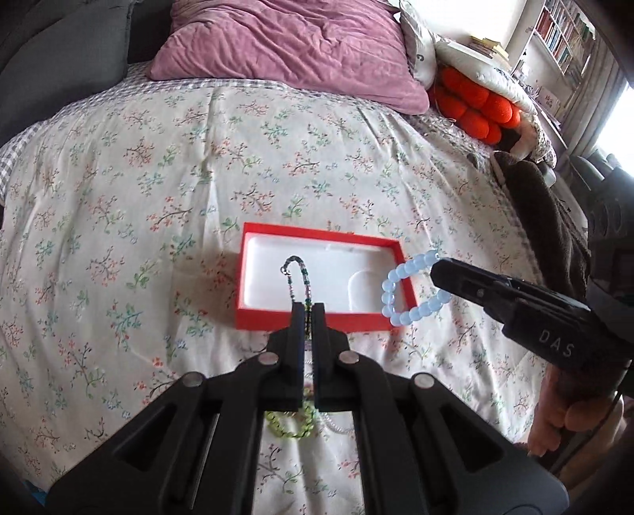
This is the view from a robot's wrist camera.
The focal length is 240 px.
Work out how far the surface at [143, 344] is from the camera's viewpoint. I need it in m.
~0.19 m.

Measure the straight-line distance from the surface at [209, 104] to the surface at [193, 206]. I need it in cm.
~22 cm.

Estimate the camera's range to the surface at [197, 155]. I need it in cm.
~32 cm.

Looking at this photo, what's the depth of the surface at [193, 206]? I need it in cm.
~28 cm.

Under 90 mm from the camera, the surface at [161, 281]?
No.

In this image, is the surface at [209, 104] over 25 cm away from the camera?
Yes.

